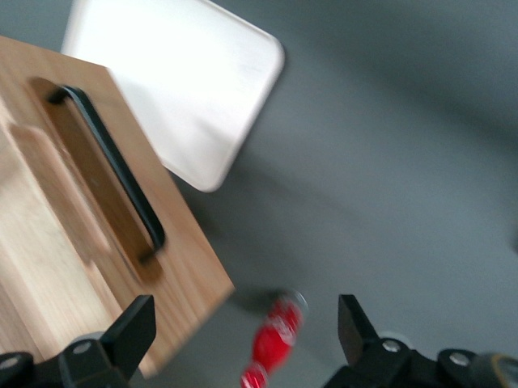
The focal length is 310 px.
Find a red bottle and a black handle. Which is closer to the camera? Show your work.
Red bottle: pixel (276, 335), depth: about 41.8 cm
Black handle: pixel (78, 96), depth: about 26.1 cm
Compare the depths: 26.1 < 41.8
Answer: black handle
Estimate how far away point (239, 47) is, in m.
0.473
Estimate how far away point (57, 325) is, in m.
0.362
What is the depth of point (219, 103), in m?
0.501
